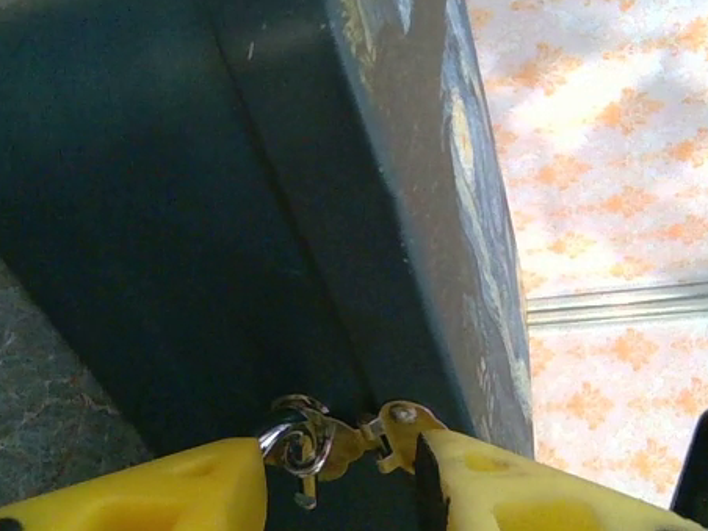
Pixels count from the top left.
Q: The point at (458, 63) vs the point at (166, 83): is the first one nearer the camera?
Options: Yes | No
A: No
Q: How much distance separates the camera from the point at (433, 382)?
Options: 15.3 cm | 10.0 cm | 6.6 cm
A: 10.0 cm
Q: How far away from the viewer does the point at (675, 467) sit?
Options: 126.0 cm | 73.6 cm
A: 73.6 cm
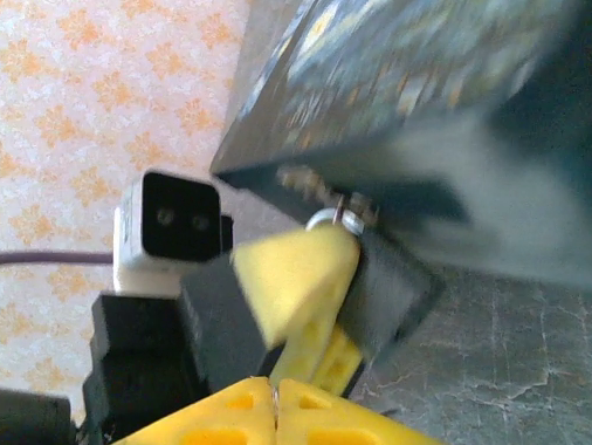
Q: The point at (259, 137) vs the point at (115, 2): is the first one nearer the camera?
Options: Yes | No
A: Yes
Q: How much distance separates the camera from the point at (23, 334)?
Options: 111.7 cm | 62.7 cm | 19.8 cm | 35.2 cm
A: 62.7 cm
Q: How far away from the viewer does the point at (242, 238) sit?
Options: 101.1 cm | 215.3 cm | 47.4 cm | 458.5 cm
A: 47.4 cm
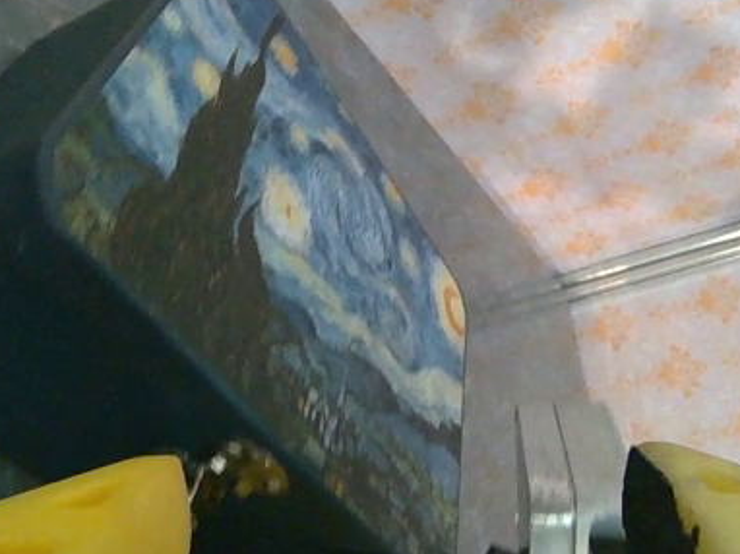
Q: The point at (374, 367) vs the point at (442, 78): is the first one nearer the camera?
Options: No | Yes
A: Yes
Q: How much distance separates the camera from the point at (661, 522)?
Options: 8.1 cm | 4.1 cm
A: 8.1 cm
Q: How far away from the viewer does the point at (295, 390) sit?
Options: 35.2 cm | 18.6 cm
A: 18.6 cm
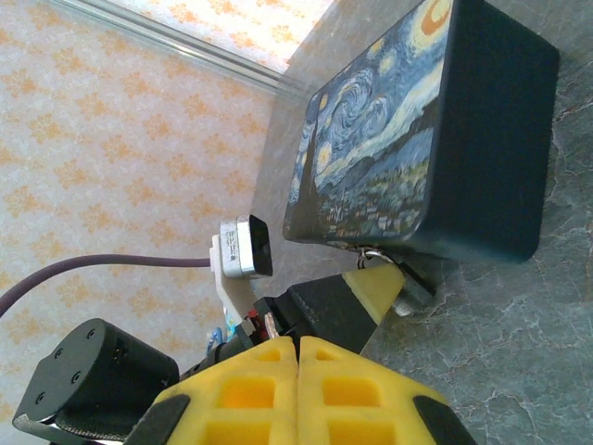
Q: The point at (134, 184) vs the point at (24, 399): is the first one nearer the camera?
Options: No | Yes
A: No
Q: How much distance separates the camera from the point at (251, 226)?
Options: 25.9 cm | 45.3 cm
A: 25.9 cm
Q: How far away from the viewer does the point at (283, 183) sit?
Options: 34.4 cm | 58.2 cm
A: 58.2 cm
